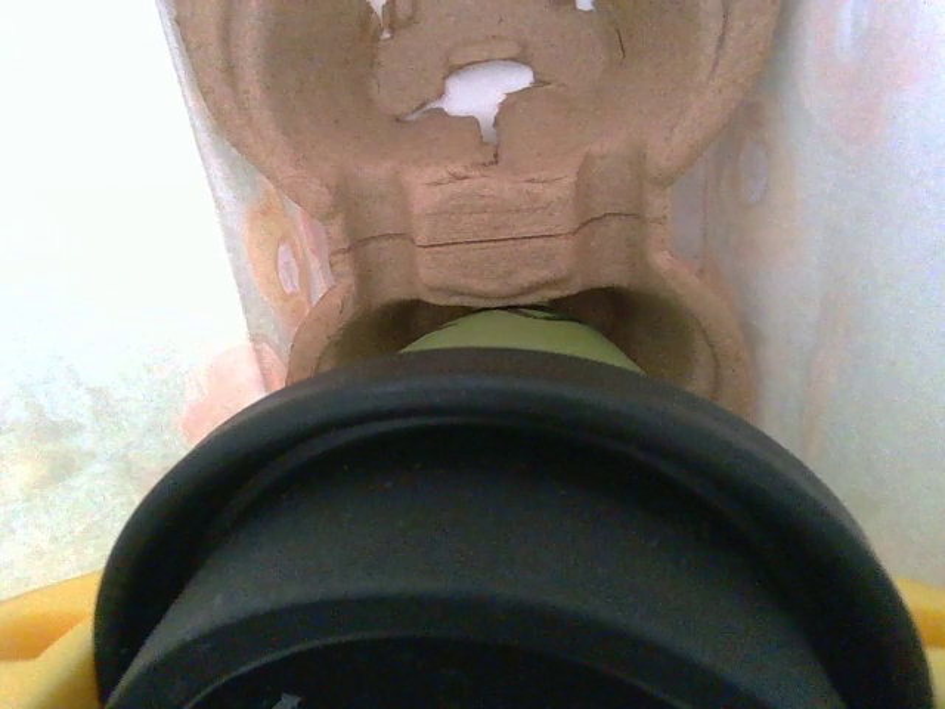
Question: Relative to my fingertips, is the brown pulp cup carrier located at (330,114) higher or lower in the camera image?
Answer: Higher.

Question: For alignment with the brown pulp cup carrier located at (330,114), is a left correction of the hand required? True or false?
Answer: True.

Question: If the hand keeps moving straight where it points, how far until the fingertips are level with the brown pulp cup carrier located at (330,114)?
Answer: ~78 mm.

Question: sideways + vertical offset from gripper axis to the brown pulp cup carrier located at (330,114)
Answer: 34 mm left, 64 mm up.

